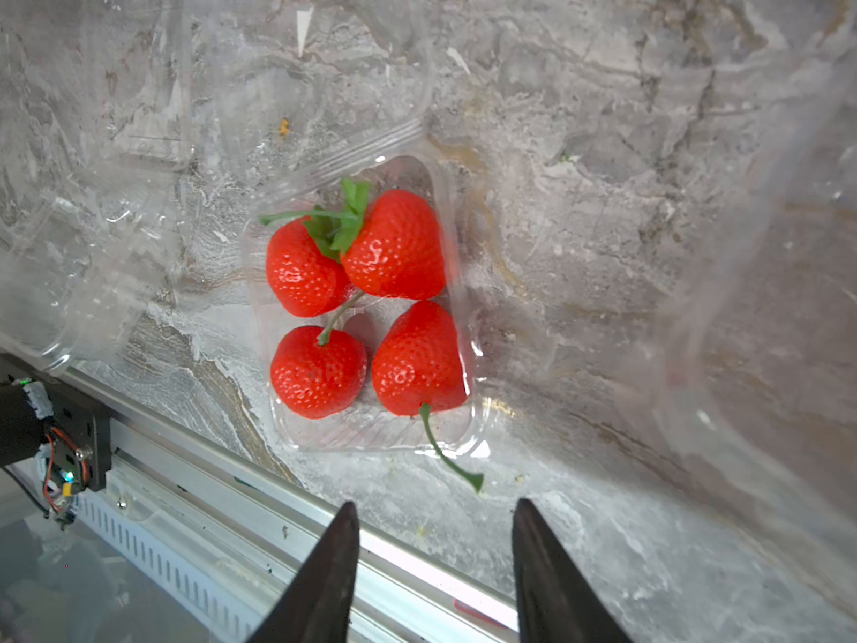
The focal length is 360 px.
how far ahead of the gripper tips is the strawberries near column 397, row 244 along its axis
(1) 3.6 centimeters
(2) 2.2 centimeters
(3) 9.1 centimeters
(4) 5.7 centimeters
4

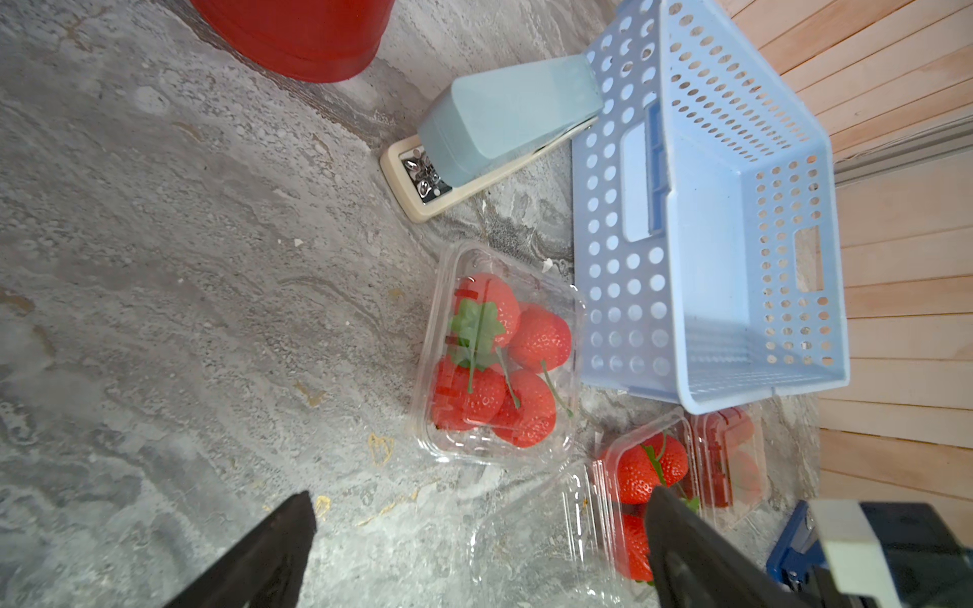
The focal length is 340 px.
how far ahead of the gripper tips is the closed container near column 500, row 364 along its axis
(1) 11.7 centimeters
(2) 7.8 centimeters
2

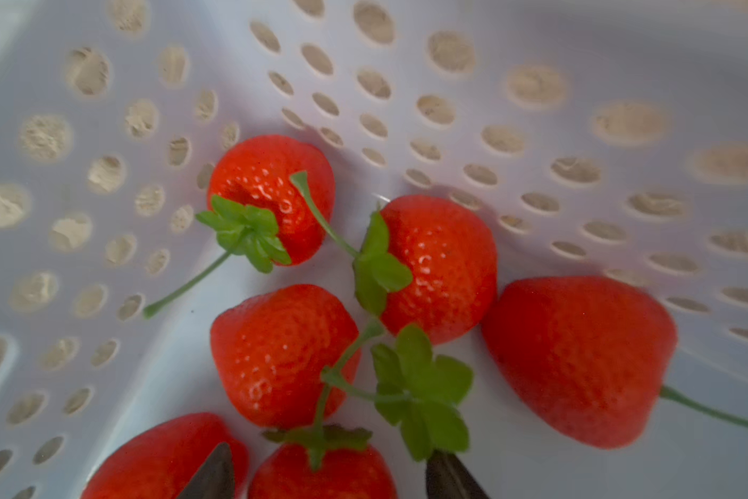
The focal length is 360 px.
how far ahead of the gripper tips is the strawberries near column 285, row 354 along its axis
0.6 centimeters.

